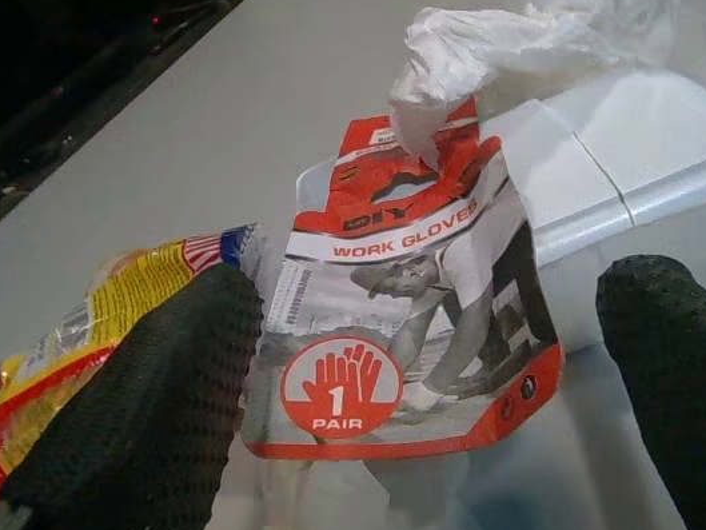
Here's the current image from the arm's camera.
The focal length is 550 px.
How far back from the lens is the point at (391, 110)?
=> Around 16.1 cm.
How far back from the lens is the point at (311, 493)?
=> Around 10.7 cm.
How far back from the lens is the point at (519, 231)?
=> Around 11.9 cm.
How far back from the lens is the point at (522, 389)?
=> Around 9.7 cm.
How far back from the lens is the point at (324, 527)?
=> Around 10.5 cm.
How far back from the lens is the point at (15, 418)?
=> Around 21.1 cm.
